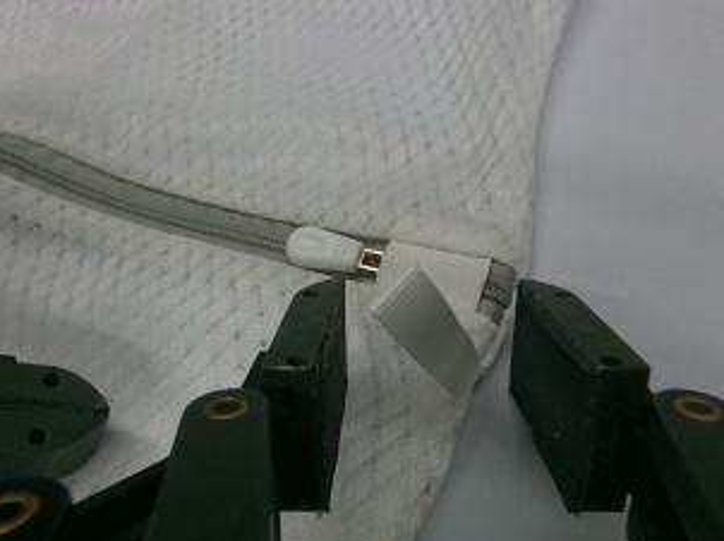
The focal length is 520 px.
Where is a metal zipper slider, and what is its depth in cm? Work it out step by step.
Pixel: (322, 250)
Endpoints: (286, 242), (380, 261)
Size in pixels = sqrt((380 - 286)^2 + (261 - 242)^2) = 96 px
True size: about 2.4 cm
Depth = focal length * true size / size in pixels = 520 * 2.4 / 96 = 13.0 cm
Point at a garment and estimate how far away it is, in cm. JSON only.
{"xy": [336, 113], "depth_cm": 15.8}
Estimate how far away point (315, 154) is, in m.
0.150
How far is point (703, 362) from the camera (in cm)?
10.9
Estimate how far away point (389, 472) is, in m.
0.104
